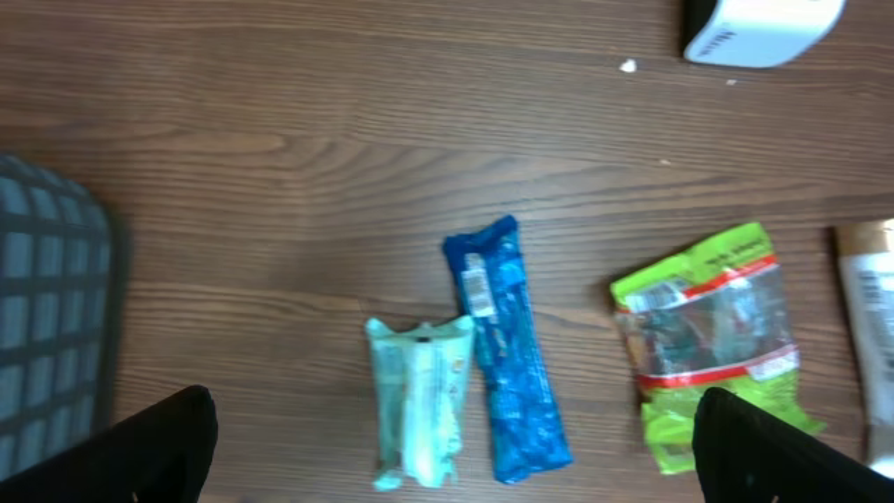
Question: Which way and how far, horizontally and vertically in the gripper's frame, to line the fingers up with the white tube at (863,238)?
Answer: Move the gripper 12.7 inches right and 2.8 inches down.

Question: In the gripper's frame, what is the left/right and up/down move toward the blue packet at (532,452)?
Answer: I'd say 2.5 inches right and 8.2 inches down.

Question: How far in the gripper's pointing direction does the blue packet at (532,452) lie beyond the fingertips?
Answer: 6.6 inches.

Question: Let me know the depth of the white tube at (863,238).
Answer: Somewhere near 13.7 inches.

